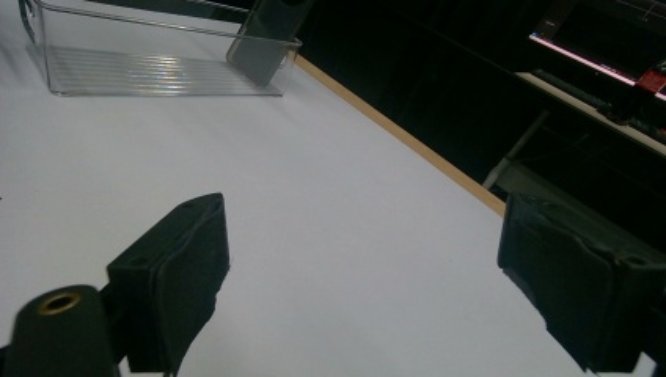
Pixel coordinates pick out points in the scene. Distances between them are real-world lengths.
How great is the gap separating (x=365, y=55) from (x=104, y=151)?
4.833 ft

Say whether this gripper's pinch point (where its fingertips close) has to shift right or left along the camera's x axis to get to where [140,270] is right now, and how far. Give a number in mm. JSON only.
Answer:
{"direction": "left", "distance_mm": 43}

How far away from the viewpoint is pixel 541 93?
39.39 inches

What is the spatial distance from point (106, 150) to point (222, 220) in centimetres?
22.6

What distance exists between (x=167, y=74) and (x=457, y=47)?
38.89 inches

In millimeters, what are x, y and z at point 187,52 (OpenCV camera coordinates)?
(-146, -137, 343)

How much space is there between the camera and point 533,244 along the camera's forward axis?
0.081 meters

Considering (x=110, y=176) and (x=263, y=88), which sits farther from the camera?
(x=263, y=88)

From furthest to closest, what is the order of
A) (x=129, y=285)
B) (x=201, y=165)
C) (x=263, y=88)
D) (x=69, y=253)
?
1. (x=263, y=88)
2. (x=201, y=165)
3. (x=69, y=253)
4. (x=129, y=285)

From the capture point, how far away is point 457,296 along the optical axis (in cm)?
28.2

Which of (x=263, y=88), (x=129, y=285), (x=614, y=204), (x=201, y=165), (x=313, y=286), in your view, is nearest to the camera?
(x=129, y=285)

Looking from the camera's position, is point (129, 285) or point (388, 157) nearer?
point (129, 285)

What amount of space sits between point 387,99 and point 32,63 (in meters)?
1.453

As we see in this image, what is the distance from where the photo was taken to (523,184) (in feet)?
5.322

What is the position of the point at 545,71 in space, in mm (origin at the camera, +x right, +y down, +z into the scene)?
(901, -493, 1430)

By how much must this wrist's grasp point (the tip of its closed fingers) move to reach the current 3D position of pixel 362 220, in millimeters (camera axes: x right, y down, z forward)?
(18, 23, 199)

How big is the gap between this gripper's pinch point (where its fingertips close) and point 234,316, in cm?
12.6

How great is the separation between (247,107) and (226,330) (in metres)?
0.274

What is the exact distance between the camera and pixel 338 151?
0.398 meters

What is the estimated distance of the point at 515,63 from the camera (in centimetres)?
149.0

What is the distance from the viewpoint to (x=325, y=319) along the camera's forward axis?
21.7cm

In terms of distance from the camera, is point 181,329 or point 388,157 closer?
point 181,329

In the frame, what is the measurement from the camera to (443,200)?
0.402m

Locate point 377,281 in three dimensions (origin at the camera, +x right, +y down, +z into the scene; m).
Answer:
(0.035, 0.071, 0.260)

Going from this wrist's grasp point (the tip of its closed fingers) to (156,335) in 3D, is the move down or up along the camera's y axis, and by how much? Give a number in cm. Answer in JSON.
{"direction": "down", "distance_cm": 2.1}

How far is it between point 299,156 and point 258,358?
21.5cm

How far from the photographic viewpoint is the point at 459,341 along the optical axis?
24.4cm
